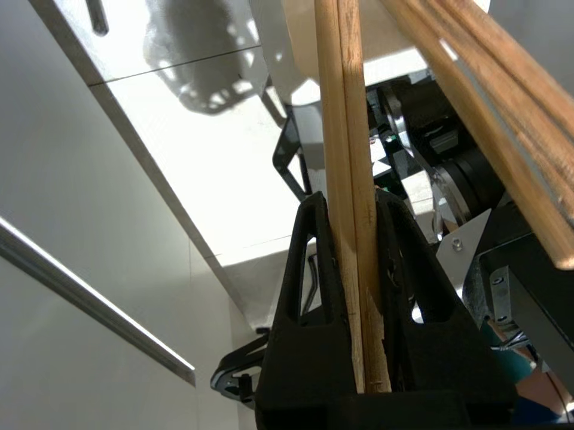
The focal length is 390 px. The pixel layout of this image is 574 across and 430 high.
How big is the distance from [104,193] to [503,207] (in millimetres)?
528

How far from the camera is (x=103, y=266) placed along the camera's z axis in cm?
52.8

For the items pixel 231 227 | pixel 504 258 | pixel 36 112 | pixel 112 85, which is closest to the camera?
pixel 504 258

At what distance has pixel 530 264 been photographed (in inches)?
12.46

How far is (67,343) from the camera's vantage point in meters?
0.421

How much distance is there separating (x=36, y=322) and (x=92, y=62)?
48.3 centimetres

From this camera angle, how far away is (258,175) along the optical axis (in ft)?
3.111

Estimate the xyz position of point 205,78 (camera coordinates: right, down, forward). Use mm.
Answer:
(-152, -254, 744)

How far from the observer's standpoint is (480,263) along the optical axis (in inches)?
13.50

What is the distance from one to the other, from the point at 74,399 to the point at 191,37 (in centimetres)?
56.6

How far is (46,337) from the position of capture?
15.62 inches

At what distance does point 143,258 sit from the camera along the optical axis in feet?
2.165

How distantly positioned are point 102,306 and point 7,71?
287 mm

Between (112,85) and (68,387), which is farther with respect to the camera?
(112,85)

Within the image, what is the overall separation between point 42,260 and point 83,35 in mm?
424

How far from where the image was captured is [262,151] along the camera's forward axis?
2.935 ft

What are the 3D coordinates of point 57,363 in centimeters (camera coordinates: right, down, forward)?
(-22.7, 14.8, 40.1)

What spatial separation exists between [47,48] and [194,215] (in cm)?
52.0

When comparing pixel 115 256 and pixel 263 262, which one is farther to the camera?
pixel 263 262

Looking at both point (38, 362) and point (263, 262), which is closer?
point (38, 362)

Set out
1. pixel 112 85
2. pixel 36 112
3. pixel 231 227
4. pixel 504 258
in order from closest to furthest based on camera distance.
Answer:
1. pixel 504 258
2. pixel 36 112
3. pixel 112 85
4. pixel 231 227

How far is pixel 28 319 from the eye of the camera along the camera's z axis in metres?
0.382

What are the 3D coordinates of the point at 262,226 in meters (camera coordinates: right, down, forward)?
(-0.069, 0.032, 1.097)
